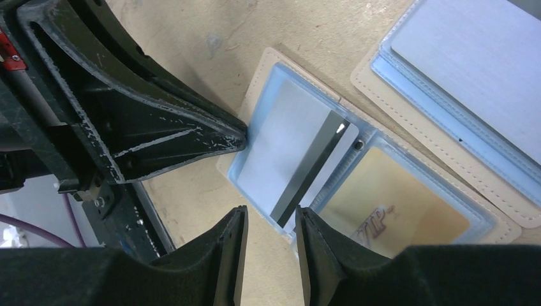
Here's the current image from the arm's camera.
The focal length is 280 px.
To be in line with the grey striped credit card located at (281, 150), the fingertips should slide 0.7 centimeters to the right.
